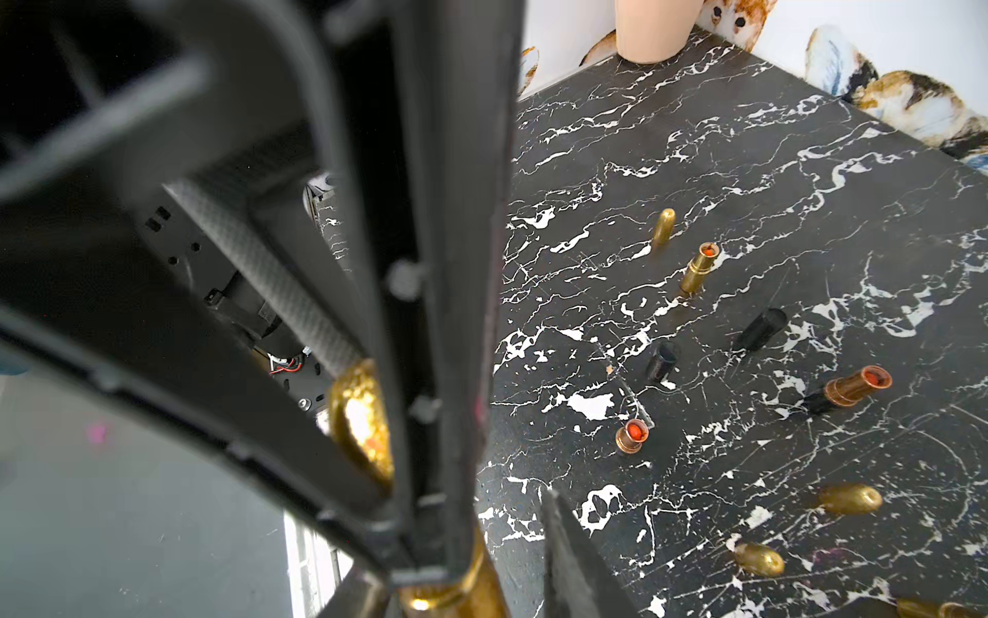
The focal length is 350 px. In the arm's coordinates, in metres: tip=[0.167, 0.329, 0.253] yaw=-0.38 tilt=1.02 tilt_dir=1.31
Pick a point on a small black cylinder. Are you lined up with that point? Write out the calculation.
Small black cylinder: pixel (770, 323)
Spot straight below the gripper: (533, 529)
Error right in the image ≈ 0.216 m
Error up in the image ≈ 0.143 m
Image right, in the arm's axes = (cos(yaw), sin(yaw)) = (cos(-0.38), sin(-0.38)) = (0.929, -0.371)
Image up, in the arm's axes = (-sin(yaw), cos(yaw)) = (0.371, 0.929)
Move = error right · image right + error up · image up = 0.216 · (0.929, -0.371) + 0.143 · (0.371, 0.929) = (0.254, 0.053) m
New position = tip + move = (0.167, 0.329) + (0.254, 0.053) = (0.421, 0.382) m
Distance to move = √(0.254² + 0.053²) = 0.259 m
Lined up (within 0.02 m)? 0.259 ≥ 0.02, so no
